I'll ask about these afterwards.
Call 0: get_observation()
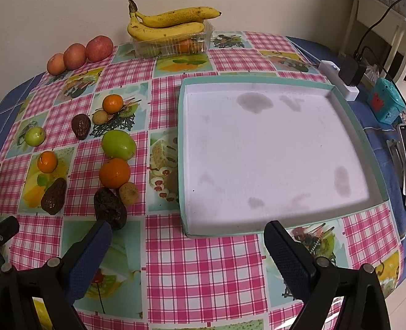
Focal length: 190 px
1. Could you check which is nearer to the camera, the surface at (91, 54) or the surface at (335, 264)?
the surface at (335, 264)
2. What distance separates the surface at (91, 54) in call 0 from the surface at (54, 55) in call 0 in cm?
14.7 cm
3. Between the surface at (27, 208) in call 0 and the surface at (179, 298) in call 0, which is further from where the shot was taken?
the surface at (27, 208) in call 0
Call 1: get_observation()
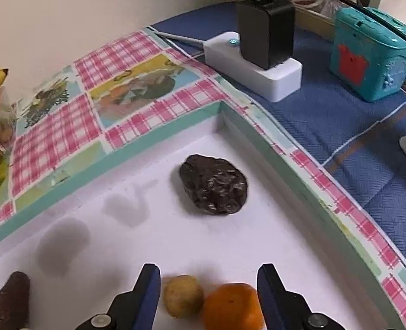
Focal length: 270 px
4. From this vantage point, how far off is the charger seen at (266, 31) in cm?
20.2 cm
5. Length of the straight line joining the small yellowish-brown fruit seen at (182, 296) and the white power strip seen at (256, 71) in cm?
20.3 cm
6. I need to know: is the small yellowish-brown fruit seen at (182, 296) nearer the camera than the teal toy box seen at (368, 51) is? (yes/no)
yes
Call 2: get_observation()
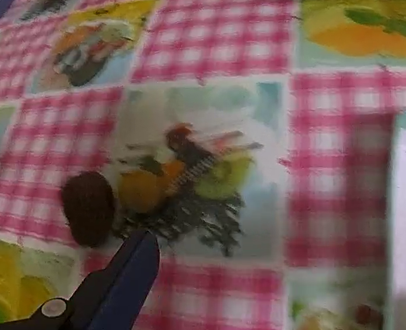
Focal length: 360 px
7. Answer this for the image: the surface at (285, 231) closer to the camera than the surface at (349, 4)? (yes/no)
yes
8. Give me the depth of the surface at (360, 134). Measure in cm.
18.6 cm
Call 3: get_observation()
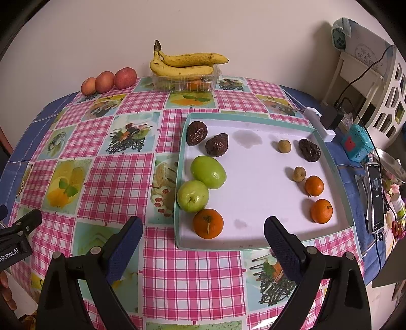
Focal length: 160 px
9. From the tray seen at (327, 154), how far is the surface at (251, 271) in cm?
26.3 cm
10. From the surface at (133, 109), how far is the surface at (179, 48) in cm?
26.9 cm
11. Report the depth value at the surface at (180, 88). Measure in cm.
35.2 cm
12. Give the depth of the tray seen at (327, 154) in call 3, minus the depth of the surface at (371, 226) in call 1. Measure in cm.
8.2 cm
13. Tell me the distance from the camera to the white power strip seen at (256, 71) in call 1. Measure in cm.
23.9 cm
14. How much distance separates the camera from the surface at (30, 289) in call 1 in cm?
16.4 cm
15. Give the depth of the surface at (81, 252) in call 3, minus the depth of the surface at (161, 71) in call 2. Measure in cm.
-10.6 cm
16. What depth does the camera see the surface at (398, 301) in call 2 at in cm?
13.9 cm
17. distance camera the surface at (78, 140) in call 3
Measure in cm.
26.4 cm
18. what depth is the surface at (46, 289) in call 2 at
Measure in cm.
20.3 cm
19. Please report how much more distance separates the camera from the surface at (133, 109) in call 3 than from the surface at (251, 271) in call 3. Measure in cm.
15.6 cm
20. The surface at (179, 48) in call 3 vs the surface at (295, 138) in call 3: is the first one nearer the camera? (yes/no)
no
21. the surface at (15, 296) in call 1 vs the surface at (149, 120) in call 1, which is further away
the surface at (149, 120) in call 1
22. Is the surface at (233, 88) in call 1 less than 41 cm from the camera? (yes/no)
yes
